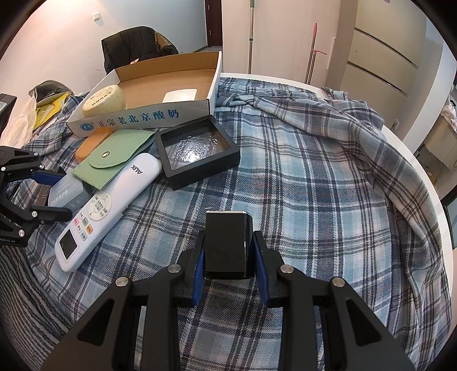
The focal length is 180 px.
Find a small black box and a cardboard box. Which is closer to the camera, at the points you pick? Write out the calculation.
Small black box: pixel (196, 149), depth ~ 17.9 cm
Cardboard box: pixel (145, 83), depth ~ 27.0 cm
Compare the depths: 17.9 < 27.0
Closer to the camera: small black box
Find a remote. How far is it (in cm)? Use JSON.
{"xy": [99, 215], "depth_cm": 12.0}
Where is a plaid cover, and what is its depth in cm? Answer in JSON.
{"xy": [332, 197], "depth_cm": 14.5}
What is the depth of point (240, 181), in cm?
15.6
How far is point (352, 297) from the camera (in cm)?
5.1
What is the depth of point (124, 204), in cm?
13.0
